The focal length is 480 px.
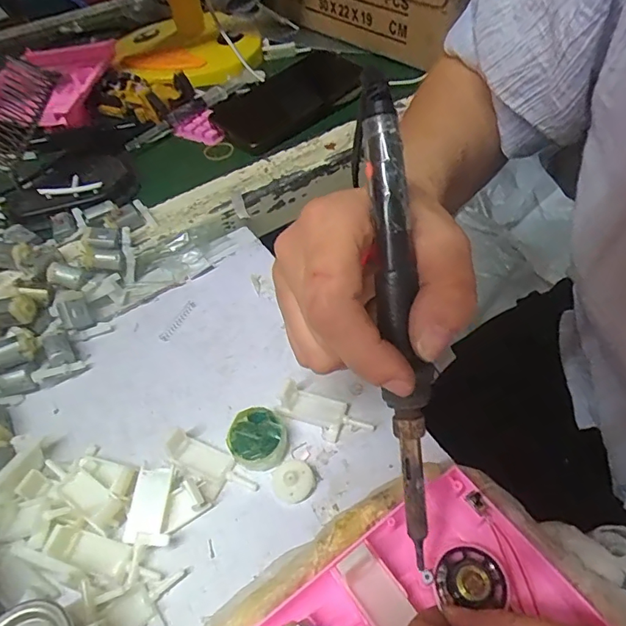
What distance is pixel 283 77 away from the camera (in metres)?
0.53

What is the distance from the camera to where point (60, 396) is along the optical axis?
1.044 feet

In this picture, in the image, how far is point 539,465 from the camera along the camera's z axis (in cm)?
35.3

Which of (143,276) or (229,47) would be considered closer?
(143,276)

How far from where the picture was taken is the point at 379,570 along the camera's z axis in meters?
0.20

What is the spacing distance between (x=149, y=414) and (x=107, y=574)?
0.09 m

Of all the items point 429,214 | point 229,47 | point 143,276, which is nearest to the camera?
point 429,214

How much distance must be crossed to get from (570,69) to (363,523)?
24.7 centimetres

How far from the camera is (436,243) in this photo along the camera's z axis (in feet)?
0.63

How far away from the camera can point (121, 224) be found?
386 mm

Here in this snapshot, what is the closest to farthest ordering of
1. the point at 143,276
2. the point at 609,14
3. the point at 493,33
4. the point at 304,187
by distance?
the point at 609,14 < the point at 493,33 < the point at 143,276 < the point at 304,187

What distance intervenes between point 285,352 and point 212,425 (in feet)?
0.22

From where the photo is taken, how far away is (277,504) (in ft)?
0.86

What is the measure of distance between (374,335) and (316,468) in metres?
0.13

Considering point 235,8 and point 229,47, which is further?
point 235,8

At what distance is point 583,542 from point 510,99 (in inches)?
9.77

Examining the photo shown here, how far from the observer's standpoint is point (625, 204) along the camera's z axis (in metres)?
0.23

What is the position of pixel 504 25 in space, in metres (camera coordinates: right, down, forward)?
(0.114, -0.171, 0.286)

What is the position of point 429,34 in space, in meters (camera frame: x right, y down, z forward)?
(0.129, -0.308, 0.533)

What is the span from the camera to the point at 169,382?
12.62 inches

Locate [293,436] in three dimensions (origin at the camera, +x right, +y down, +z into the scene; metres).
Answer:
(-0.012, 0.074, 0.287)

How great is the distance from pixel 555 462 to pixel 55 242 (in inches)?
16.97

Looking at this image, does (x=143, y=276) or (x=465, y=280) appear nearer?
(x=465, y=280)
